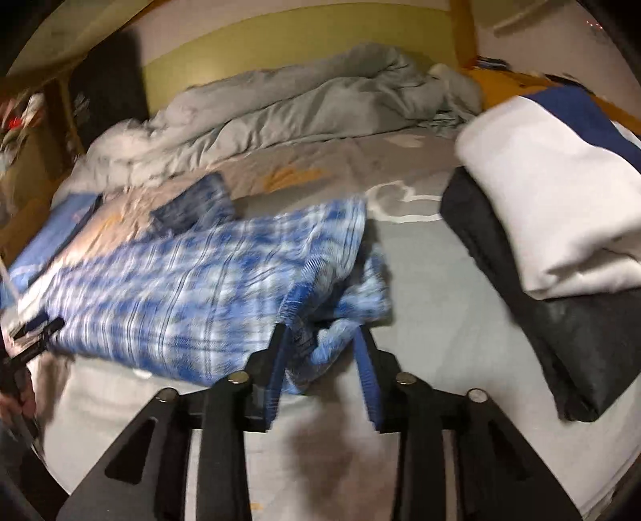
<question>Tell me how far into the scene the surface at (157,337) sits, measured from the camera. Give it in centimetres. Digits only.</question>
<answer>14.7</answer>
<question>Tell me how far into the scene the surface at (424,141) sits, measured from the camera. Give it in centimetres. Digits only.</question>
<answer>53.3</answer>
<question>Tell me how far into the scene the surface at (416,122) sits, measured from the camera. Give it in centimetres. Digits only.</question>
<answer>63.9</answer>
